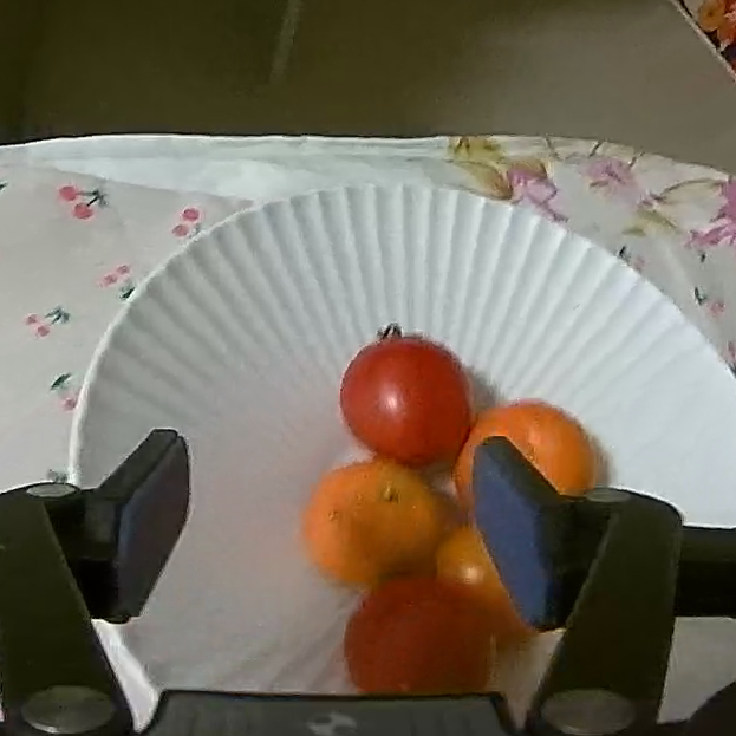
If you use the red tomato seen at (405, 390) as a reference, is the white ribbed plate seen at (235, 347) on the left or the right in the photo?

Left.

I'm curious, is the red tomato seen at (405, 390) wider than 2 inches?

Nope.

